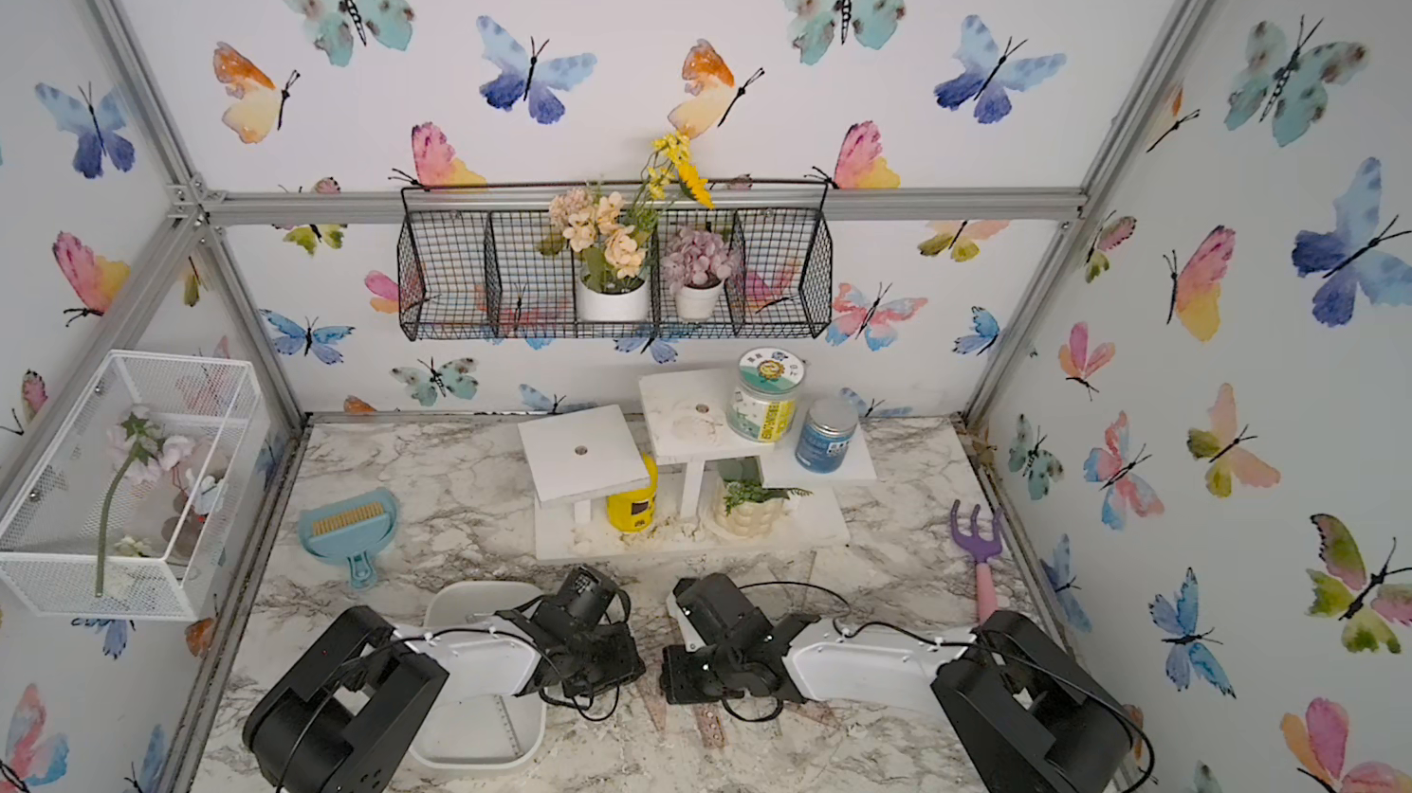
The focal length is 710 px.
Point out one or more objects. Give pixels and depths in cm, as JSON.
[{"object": "clear triangle ruler", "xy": [795, 578], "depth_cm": 104.1}, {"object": "sunflower seed jar", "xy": [763, 410], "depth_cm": 84.5}, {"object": "cream bubble plant pot", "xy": [749, 510], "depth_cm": 100.2}, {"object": "yellow can", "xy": [632, 512], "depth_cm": 102.1}, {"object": "blue lidded jar", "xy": [829, 423], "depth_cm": 89.4}, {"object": "white tiered display stand", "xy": [679, 482], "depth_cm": 103.0}]
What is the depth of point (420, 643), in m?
0.54
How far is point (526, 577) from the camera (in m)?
1.04
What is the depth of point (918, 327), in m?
1.13
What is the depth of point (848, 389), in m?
1.23
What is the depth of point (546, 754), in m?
0.88
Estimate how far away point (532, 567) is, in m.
1.05
